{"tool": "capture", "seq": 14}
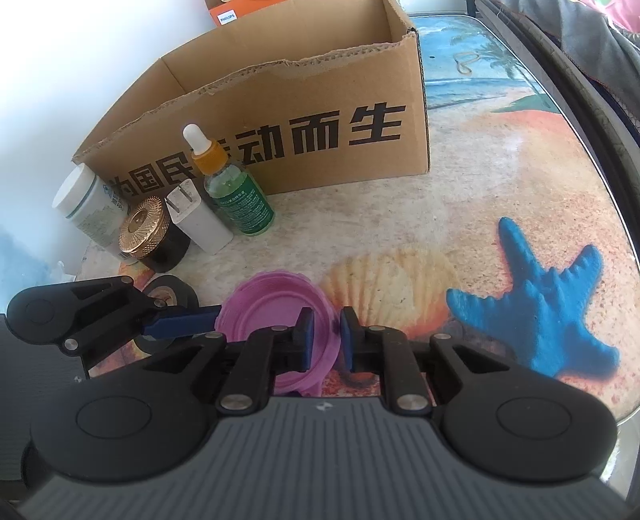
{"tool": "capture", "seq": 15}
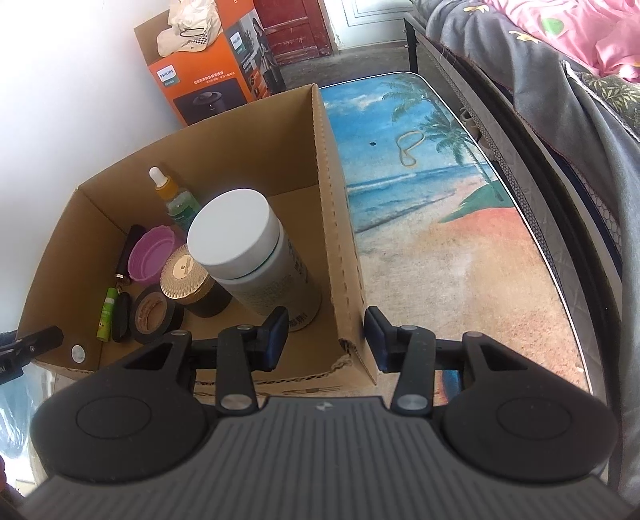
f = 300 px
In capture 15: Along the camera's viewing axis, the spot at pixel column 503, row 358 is 0.071 m out.
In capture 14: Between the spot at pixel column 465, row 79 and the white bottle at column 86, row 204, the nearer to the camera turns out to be the white bottle at column 86, row 204.
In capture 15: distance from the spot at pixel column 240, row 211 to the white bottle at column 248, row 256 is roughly 0.030 m
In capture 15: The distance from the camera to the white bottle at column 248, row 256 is 0.146 m.
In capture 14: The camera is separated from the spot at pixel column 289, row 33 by 0.297 m.
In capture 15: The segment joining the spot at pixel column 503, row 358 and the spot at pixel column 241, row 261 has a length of 0.122 m.
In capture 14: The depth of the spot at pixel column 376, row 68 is 0.139 m.
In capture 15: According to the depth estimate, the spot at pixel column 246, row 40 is 1.077 m from the camera.
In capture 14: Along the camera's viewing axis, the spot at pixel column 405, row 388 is 0.061 m out.
